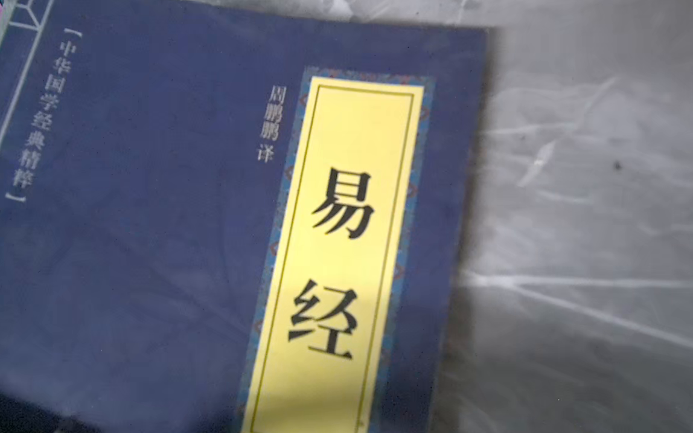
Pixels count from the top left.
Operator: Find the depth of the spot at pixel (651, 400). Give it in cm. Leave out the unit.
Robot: 7.7
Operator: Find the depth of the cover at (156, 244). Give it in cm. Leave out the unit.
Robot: 9.7
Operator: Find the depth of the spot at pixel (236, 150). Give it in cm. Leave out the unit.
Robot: 10.1
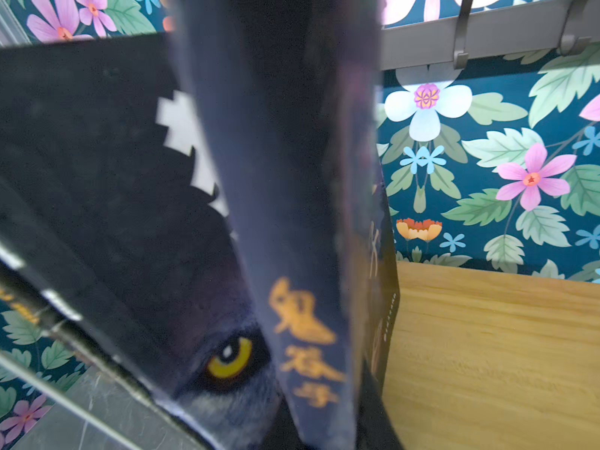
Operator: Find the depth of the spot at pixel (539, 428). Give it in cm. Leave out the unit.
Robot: 13.7
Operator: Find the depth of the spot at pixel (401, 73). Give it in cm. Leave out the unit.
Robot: 25.7
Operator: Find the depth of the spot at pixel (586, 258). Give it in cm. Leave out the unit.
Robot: 27.8
